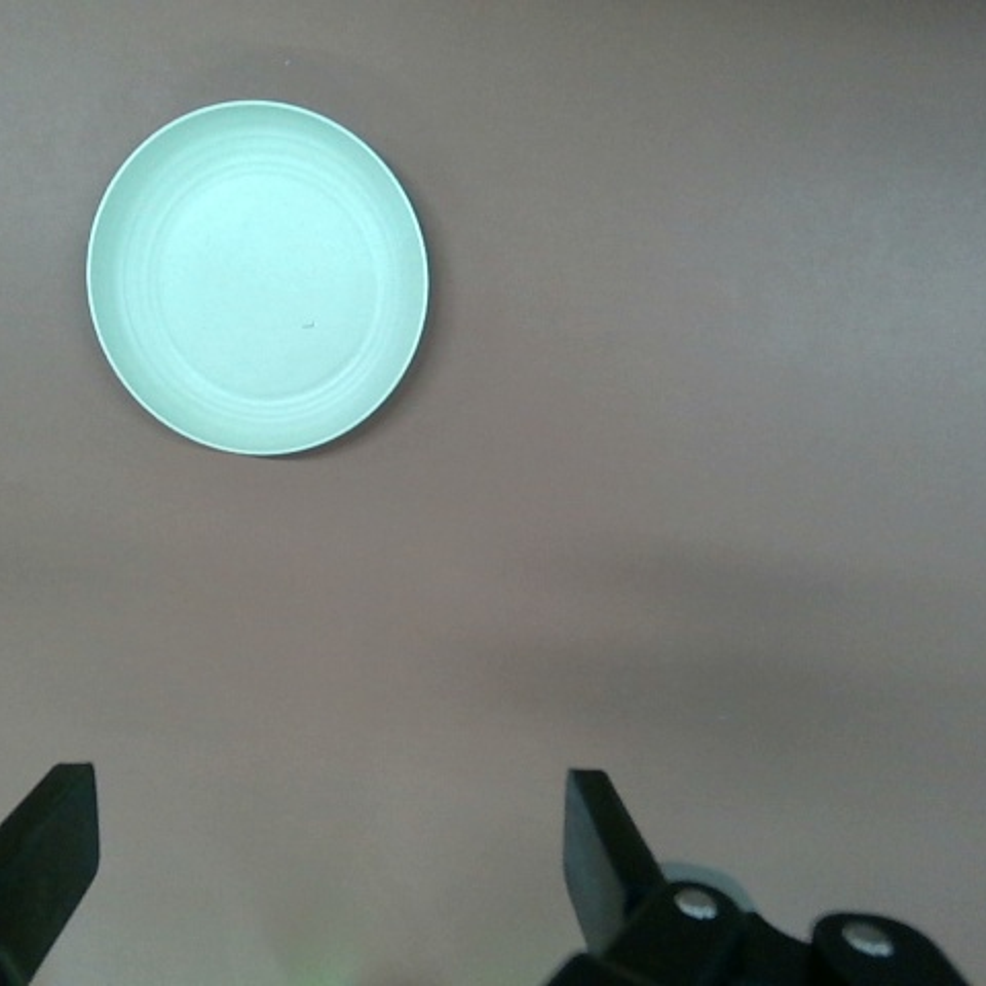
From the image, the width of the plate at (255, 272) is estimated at 226 mm.
